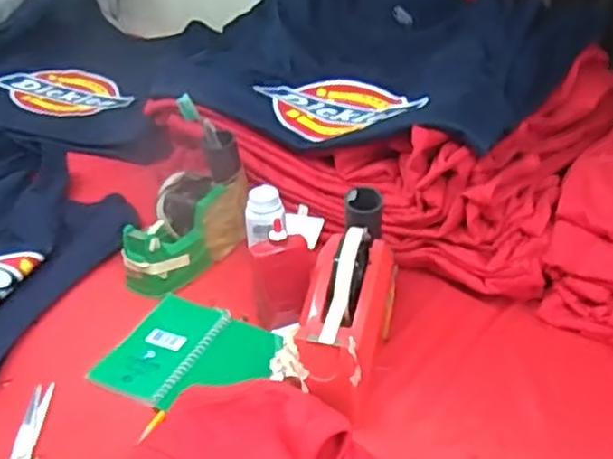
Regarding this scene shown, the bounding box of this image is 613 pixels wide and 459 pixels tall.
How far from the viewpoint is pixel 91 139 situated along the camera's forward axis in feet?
3.635

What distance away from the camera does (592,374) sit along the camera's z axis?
2.083 ft

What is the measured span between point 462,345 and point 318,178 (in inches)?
10.71

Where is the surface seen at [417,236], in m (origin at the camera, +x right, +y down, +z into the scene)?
(0.123, 0.008, 0.744)

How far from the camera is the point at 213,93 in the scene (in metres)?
0.915

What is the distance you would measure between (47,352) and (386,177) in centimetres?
40.0

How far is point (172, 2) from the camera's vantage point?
4.412 ft

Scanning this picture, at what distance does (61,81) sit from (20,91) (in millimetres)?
66

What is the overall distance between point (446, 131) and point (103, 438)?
1.408 ft

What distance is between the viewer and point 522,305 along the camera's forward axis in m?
0.711

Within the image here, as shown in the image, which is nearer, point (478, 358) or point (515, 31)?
point (478, 358)

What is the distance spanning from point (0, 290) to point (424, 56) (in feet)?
1.873

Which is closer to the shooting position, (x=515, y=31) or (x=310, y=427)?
(x=310, y=427)

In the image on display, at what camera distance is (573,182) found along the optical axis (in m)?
0.669

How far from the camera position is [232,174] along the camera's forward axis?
2.696ft

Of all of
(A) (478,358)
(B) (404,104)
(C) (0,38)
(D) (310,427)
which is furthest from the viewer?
(C) (0,38)

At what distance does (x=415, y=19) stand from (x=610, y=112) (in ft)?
0.930

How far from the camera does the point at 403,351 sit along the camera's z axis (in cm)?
66.5

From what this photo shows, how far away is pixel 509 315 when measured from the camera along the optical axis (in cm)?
70.7

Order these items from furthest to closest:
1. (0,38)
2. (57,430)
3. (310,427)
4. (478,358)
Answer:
(0,38), (478,358), (57,430), (310,427)

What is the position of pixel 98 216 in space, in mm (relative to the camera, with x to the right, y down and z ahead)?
(-255, -14, 862)

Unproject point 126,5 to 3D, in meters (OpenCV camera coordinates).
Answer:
(-0.357, -0.444, 1.424)
